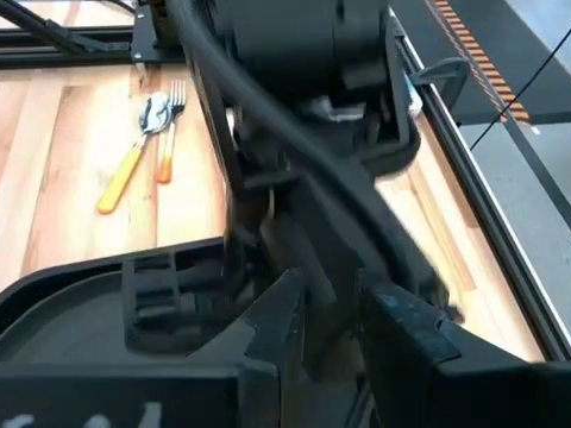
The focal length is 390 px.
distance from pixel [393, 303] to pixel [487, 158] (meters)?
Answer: 1.833 m
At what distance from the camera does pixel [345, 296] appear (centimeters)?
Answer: 13.0 cm
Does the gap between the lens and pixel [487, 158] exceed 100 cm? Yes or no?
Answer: yes
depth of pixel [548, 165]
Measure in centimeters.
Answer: 167.7 cm
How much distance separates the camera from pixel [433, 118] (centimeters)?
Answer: 55.6 cm
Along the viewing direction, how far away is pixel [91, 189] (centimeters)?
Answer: 47.1 cm
